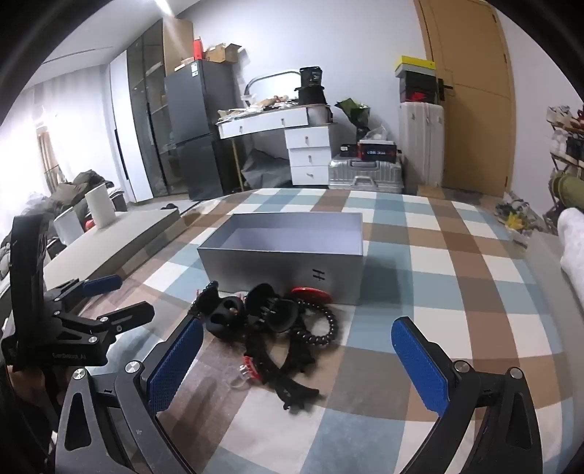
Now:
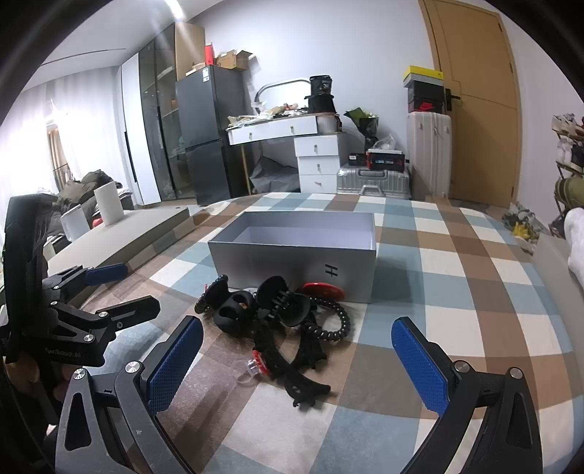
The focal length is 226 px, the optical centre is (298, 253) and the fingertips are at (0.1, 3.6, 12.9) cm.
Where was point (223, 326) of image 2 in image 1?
[215, 332]
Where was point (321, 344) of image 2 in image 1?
[309, 348]
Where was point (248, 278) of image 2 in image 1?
[238, 282]
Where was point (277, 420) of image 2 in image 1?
[269, 423]
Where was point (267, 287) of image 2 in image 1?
[255, 294]
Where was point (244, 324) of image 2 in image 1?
[236, 329]
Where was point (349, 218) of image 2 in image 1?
[337, 220]
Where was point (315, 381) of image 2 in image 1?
[304, 385]
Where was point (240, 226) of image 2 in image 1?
[228, 230]
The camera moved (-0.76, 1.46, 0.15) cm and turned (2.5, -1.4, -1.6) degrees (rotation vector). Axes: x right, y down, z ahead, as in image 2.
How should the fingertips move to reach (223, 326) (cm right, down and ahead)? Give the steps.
Match in image 1: (215, 332)
Lens distortion: too large to triangulate
Depth ≈ 18.9 cm
Right of the camera ≈ -6.8 cm
Down from the camera ≈ 6.6 cm
From the fingertips = (right, down, depth) - fingertips = (-6.8, 6.6, 18.9) - (0.1, 3.6, 12.9) = (-6.9, 3.0, 6.0) cm
Is that point where the fingertips would close? no
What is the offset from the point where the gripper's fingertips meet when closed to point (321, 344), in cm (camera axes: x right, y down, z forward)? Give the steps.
Match in image 1: (309, 348)
Lens distortion: too large to triangulate
Depth ≈ 18.8 cm
Right of the camera ≈ 2.0 cm
Down from the camera ≈ 8.1 cm
From the fingertips = (right, down, depth) - fingertips = (2.0, 8.1, 18.8) - (0.1, 3.6, 12.9) = (1.9, 4.5, 5.9) cm
Is that point where the fingertips would close? no
